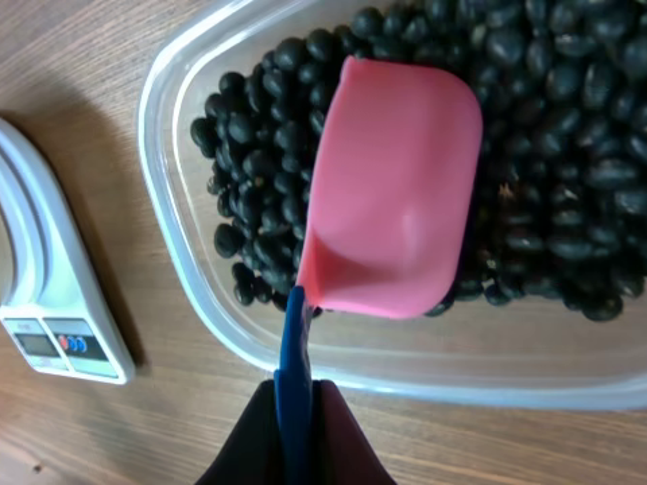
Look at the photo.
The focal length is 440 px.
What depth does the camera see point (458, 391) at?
0.120 meters.

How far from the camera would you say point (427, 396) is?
0.126 meters.

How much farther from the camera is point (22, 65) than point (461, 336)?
0.077 meters.

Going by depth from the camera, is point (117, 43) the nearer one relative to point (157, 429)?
Yes.

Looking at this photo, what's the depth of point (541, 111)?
0.116 meters.

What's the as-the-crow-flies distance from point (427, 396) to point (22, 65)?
0.314 meters.

